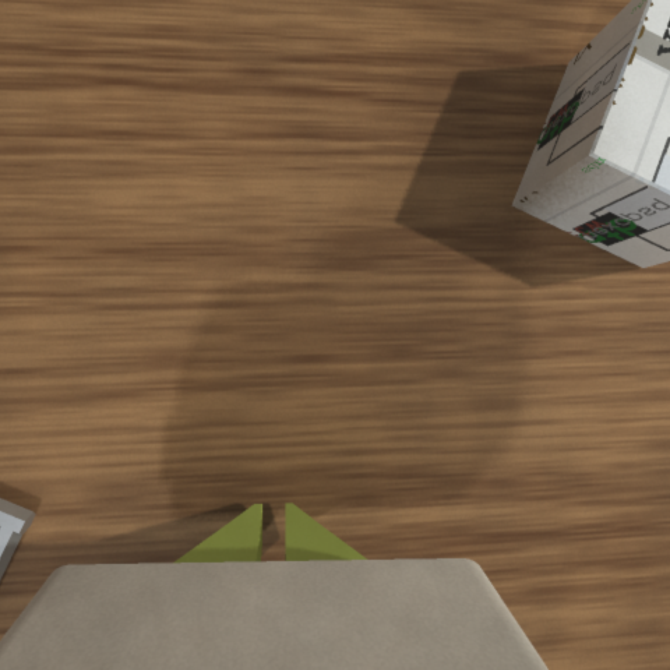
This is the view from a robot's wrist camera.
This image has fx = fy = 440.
the box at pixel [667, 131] offset from fingertips (centimeters; use signs: + is left and down and forward) ... (-13.1, -13.8, -0.2)
nearest fingertip candidate the spot at pixel [98, 203] vs the spot at pixel [472, 489] ... spot at pixel [472, 489]
